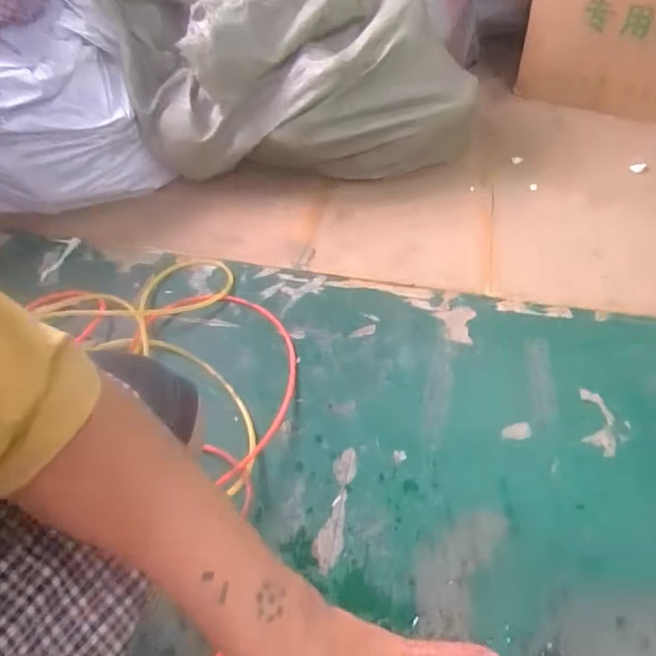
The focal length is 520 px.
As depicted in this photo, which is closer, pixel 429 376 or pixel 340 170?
pixel 429 376

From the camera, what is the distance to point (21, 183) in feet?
3.878

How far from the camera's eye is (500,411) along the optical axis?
88.2 cm

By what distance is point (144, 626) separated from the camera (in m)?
0.714

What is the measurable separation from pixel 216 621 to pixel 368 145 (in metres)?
1.165

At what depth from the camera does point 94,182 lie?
1231mm

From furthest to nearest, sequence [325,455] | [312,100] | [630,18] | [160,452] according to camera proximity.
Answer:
[630,18], [312,100], [325,455], [160,452]

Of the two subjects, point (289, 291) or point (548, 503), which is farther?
point (289, 291)

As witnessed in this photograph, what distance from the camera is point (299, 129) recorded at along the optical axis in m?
1.223

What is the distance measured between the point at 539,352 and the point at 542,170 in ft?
2.186

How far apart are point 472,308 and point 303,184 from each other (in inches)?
21.25

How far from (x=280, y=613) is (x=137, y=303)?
2.786ft

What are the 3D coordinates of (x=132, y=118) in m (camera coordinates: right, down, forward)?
(-0.447, -0.483, 1.238)

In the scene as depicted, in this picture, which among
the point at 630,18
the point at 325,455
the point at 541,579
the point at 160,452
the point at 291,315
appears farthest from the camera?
the point at 630,18

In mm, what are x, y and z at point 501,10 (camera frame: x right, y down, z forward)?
(664, -1215, 1929)

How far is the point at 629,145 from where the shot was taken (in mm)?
1402

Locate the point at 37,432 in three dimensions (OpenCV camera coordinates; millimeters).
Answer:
(-145, 52, 278)

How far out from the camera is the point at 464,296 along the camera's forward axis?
1.075 metres

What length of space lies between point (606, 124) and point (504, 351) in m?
0.940

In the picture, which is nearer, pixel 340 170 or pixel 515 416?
pixel 515 416

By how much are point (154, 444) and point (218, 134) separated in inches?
41.80

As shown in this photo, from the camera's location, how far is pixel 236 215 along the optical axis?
1252 mm

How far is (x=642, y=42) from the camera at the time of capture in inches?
54.18
